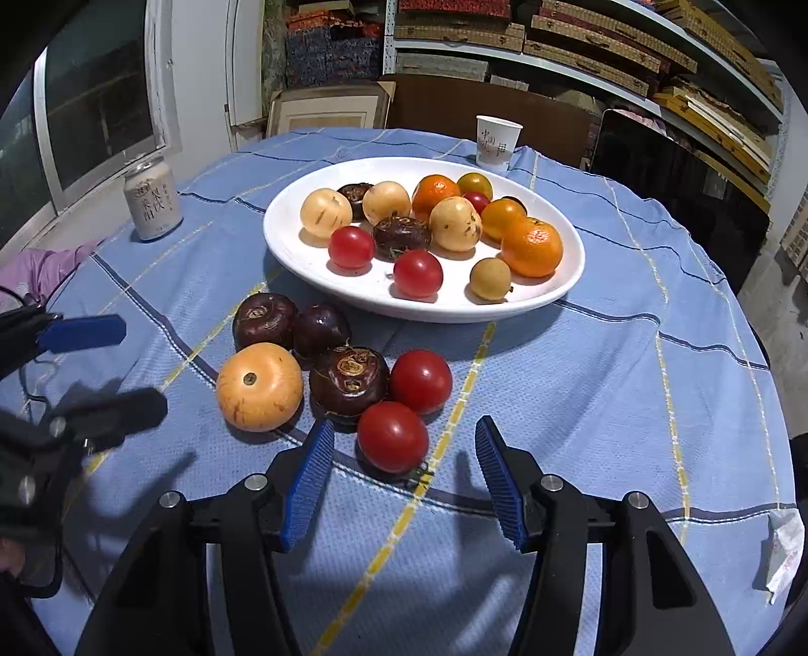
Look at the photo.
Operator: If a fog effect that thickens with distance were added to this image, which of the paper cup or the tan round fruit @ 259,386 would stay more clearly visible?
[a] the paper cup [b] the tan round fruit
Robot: [b]
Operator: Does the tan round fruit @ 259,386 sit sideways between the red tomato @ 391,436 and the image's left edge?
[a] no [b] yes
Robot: [b]
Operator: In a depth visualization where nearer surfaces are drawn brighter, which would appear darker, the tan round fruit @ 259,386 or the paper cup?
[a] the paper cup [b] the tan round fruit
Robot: [a]
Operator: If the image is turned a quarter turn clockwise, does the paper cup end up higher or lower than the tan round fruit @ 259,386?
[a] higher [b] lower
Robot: [b]
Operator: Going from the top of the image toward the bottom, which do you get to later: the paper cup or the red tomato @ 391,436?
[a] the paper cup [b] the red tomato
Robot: [b]
